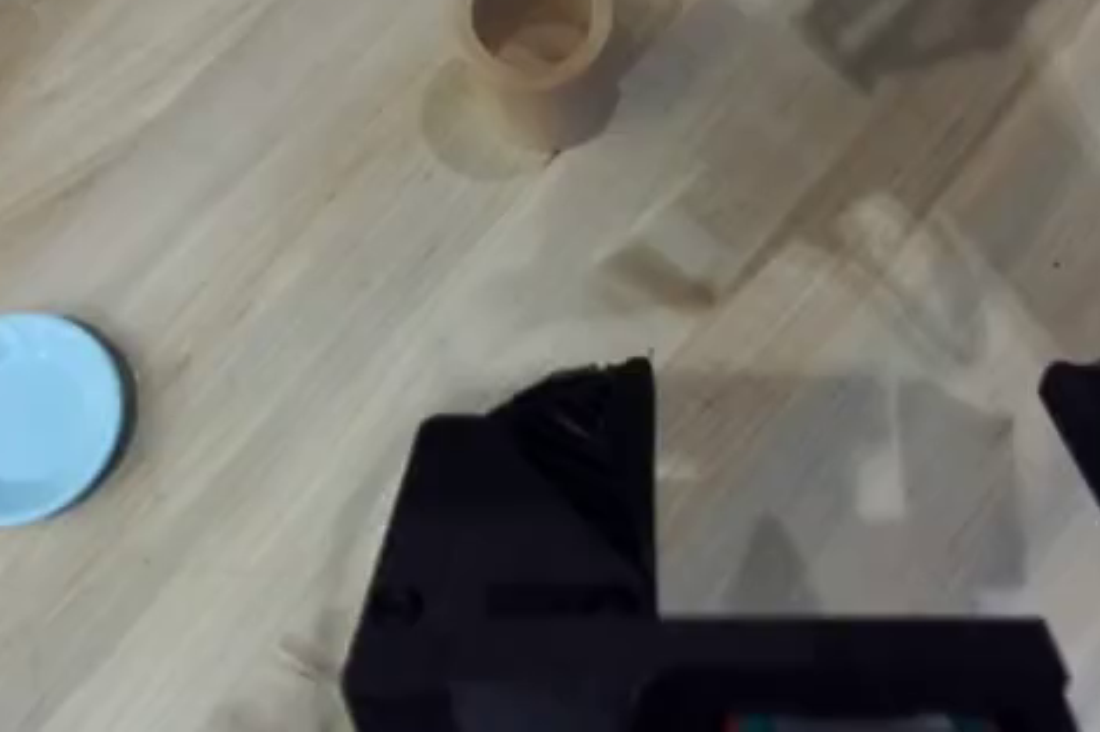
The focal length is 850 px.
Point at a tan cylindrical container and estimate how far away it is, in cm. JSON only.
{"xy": [535, 5], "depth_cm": 33.3}
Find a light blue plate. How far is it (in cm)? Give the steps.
Position in the image: (19, 392)
Endpoints: (19, 315), (19, 524)
Size in the image = 524 - 315 = 209 px
True size ≈ 7.8 cm
Distance = focal length * true size / size in the image = 850 * 7.8 / 209 = 31.7 cm
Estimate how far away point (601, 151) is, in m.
0.36
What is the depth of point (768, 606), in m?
0.32
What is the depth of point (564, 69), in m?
0.30
